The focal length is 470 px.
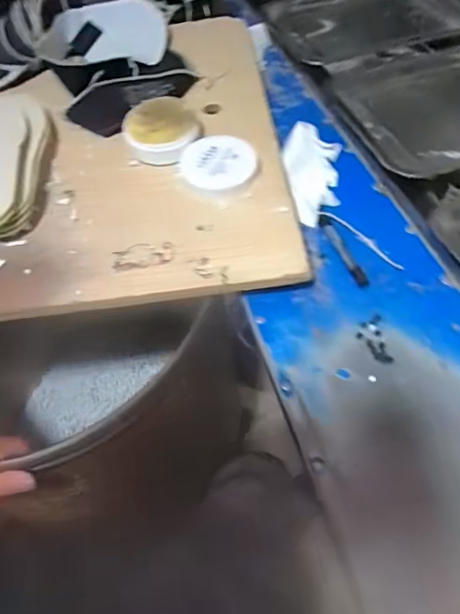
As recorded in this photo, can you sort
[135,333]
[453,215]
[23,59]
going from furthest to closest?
[135,333]
[23,59]
[453,215]

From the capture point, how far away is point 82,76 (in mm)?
703

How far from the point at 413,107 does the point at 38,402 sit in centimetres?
102.3

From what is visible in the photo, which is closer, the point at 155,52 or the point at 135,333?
the point at 155,52

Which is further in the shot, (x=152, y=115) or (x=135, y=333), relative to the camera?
(x=135, y=333)

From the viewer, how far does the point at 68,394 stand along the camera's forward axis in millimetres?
1126

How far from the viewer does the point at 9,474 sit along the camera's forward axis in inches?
17.30

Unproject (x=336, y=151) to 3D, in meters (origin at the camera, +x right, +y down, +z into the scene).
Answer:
(0.160, -0.234, 0.687)

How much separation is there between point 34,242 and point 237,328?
56.3cm

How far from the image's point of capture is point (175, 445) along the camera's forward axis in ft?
3.82

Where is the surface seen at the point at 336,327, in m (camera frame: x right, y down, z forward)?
(0.122, 0.022, 0.540)

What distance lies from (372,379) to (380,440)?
0.08 m

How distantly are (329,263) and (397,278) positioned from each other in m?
0.08

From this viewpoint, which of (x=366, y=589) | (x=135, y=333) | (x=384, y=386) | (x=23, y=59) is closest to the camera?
(x=366, y=589)

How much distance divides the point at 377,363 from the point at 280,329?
0.11 metres

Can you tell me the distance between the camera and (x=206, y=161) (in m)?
0.60

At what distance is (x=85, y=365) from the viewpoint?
3.667 ft

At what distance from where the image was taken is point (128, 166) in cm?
63.3

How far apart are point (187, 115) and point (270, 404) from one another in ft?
2.31

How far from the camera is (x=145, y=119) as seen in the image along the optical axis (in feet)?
2.04

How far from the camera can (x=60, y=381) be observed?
3.661 ft

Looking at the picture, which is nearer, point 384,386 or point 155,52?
point 384,386

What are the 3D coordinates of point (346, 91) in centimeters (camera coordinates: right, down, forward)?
(18.5, -34.1, 71.8)
